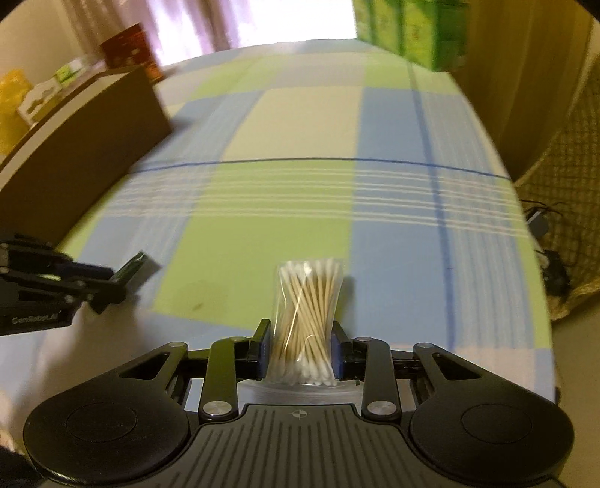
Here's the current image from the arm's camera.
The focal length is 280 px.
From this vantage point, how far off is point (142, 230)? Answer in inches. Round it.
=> Approximately 10in
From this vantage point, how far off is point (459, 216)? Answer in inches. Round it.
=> Approximately 8in
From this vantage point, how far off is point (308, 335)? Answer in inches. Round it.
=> Approximately 5in
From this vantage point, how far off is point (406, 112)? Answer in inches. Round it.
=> Approximately 12in
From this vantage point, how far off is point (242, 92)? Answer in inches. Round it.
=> Approximately 15in
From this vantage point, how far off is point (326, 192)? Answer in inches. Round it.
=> Approximately 10in
